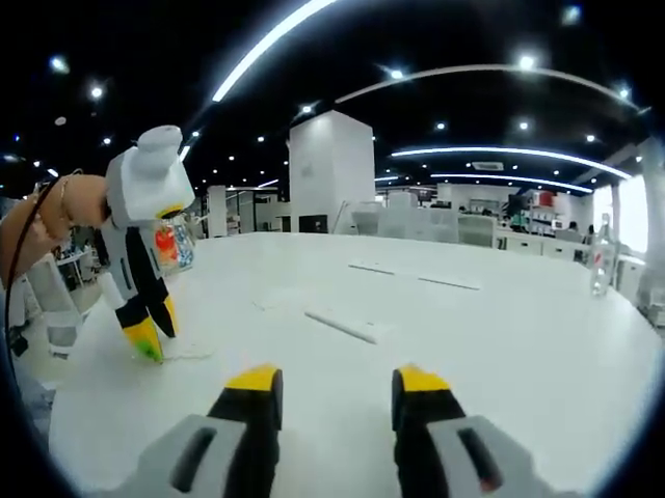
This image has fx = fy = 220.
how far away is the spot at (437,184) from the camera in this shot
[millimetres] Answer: 5081 millimetres
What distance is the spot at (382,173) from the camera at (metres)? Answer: 5.031 metres
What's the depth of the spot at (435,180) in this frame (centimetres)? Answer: 500.7 centimetres
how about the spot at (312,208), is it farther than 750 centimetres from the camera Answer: Nope
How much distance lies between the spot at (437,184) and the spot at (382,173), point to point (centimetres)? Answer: 155.4 centimetres
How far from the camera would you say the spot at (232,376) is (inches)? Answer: 6.1 inches
